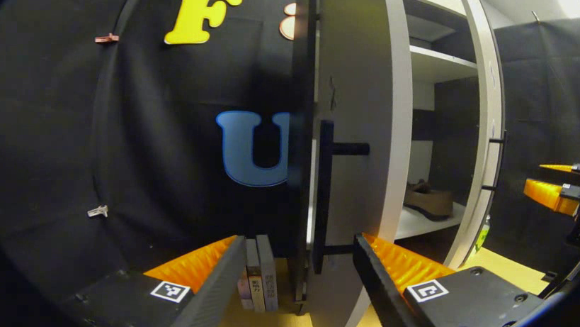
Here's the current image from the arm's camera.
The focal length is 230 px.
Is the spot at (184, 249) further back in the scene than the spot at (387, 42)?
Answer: yes
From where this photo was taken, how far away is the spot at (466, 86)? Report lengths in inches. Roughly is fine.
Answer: 20in
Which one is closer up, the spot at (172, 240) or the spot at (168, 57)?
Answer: the spot at (168, 57)
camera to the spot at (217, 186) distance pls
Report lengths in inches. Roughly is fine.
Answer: 33in
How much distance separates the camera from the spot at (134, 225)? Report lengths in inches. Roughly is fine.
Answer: 29in
